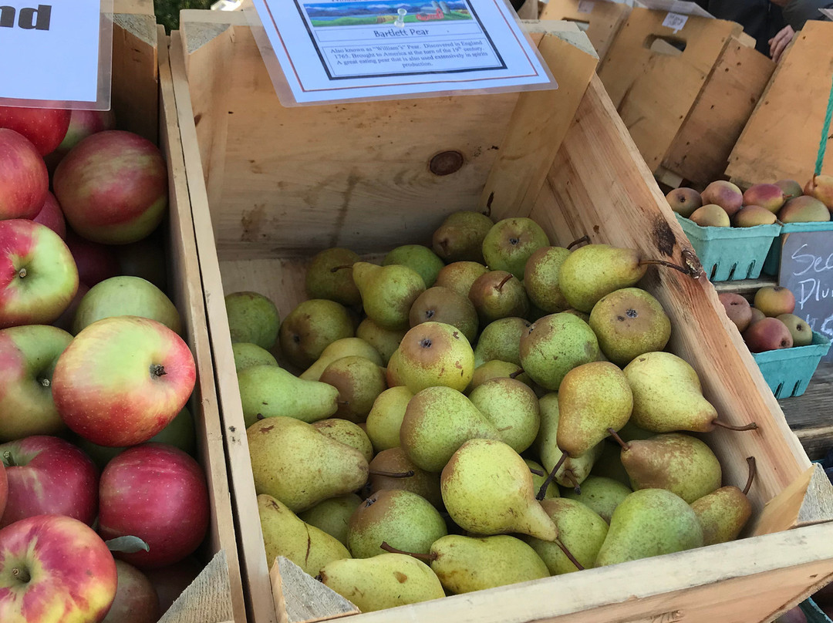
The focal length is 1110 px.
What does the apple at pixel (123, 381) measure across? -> About 7.9 cm, judging by the image.
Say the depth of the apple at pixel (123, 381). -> Approximately 68.9 cm.
